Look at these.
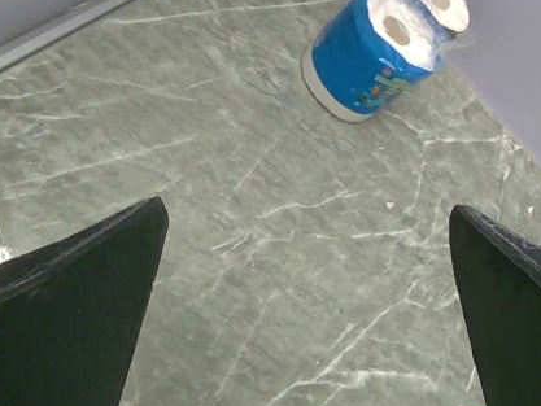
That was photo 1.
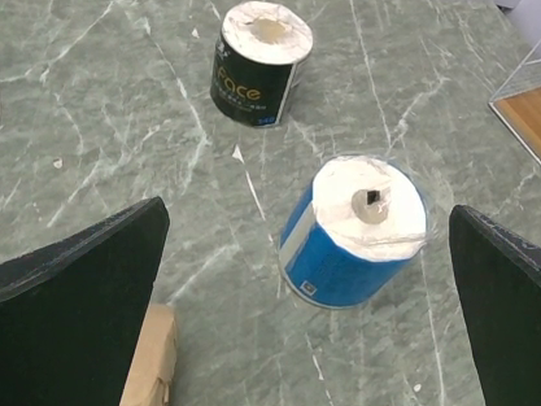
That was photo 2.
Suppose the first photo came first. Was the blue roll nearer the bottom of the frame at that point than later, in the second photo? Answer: no
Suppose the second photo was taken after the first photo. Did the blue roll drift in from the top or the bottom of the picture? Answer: the top
